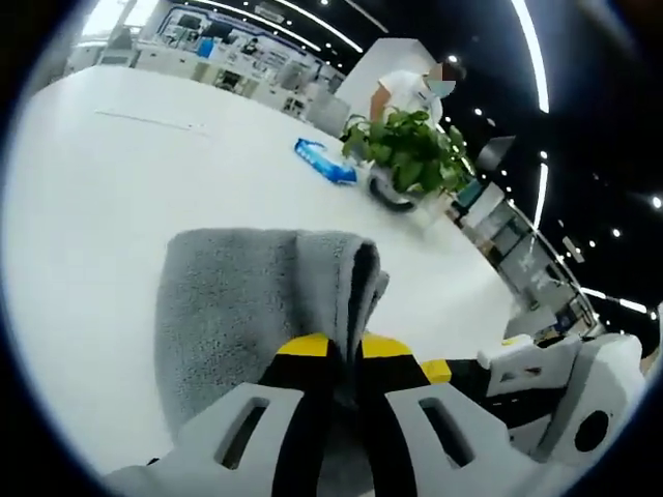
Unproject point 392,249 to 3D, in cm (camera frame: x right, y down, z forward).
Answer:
(10.4, 1.5, 42.9)

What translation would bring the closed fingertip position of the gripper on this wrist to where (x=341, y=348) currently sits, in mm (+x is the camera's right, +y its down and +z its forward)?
(3, -2, -32)

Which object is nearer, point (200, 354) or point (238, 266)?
point (200, 354)

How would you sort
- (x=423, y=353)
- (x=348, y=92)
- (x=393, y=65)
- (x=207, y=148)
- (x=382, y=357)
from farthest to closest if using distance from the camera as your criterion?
(x=348, y=92)
(x=393, y=65)
(x=207, y=148)
(x=423, y=353)
(x=382, y=357)

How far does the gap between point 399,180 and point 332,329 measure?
0.499 metres

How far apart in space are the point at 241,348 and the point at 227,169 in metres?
0.278

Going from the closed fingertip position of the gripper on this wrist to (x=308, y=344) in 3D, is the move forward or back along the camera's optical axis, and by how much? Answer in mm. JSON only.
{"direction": "back", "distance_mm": 35}

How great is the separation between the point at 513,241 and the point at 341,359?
6.402 meters

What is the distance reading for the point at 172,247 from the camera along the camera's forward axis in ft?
0.424

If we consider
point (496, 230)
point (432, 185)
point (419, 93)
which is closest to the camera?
point (432, 185)

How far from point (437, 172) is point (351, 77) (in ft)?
12.125

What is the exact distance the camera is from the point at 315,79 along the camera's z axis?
4.417 meters

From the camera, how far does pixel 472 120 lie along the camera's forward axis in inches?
143.32

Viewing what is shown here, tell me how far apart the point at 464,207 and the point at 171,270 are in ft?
6.600

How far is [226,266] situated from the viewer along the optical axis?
0.432ft

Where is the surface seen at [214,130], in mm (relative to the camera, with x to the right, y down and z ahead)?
(-262, -232, 363)

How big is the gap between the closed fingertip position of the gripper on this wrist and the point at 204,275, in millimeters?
92

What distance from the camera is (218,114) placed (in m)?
0.446

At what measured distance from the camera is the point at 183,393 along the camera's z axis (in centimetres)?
7.4

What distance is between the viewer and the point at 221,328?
112 millimetres

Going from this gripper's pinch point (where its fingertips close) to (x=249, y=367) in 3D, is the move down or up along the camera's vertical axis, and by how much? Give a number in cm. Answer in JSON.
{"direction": "down", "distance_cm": 2.3}

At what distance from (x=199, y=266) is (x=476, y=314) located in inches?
22.78

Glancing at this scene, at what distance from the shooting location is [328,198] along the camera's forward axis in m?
0.433

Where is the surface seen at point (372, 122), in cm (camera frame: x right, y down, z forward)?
(9.2, -33.8, 55.6)

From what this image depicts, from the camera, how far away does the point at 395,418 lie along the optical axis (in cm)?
4.7

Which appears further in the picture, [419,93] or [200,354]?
[419,93]

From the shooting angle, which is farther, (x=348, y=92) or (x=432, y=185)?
(x=348, y=92)
